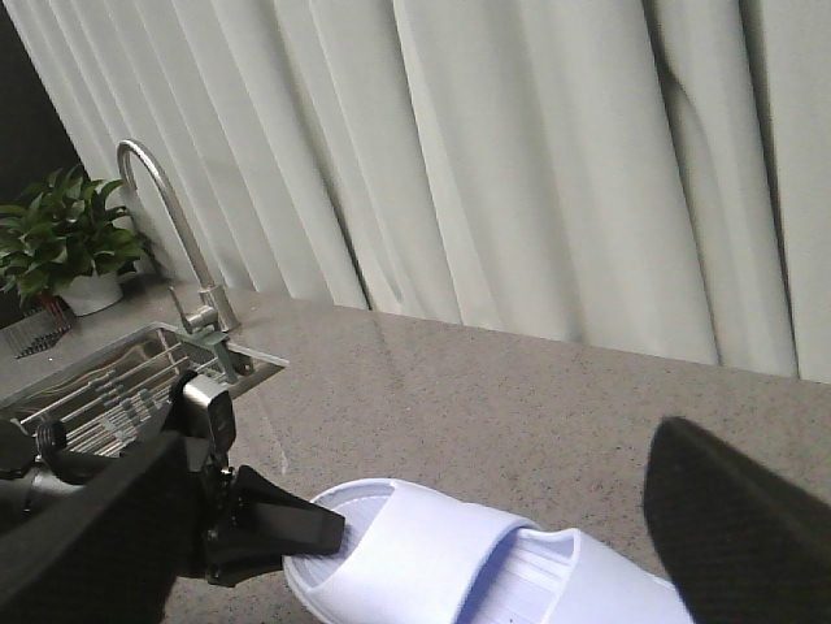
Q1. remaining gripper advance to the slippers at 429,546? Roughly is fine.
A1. 16 centimetres

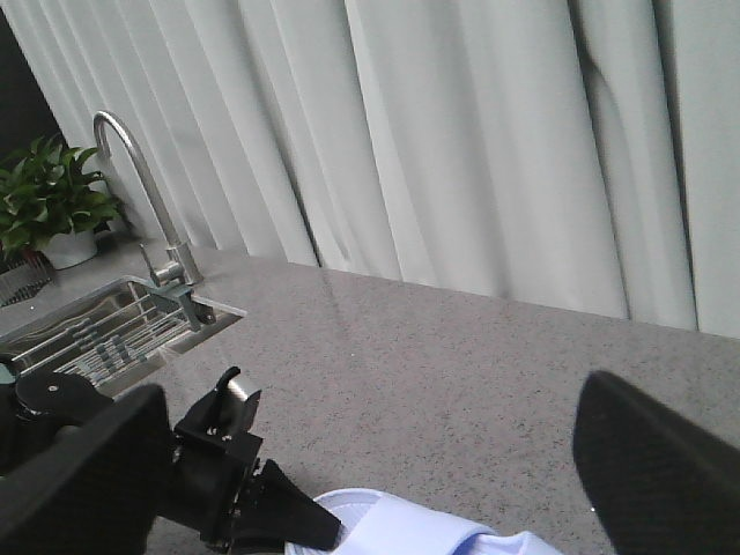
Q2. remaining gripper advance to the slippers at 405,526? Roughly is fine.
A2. 20 centimetres

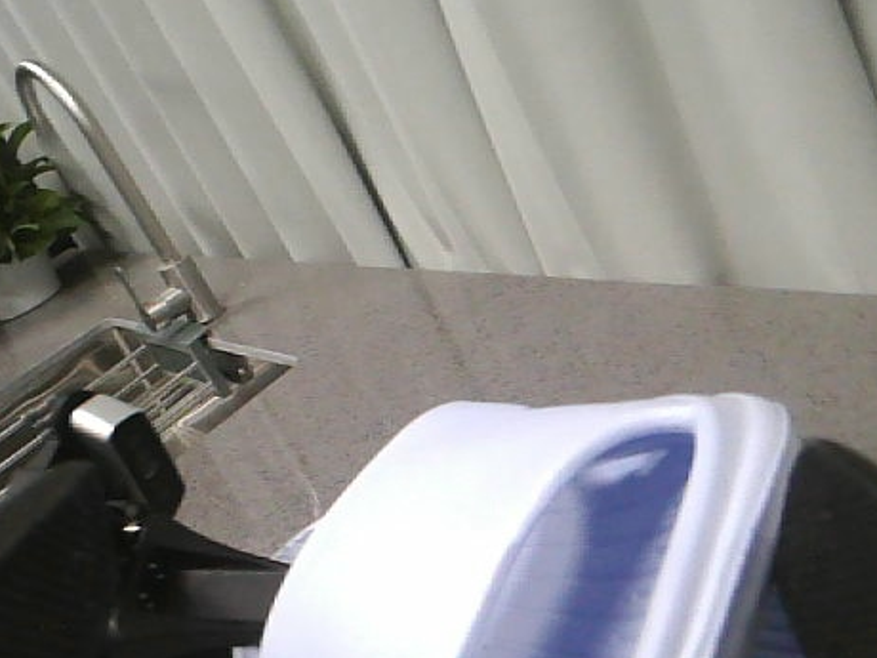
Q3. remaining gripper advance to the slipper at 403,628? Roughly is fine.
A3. 1 centimetre

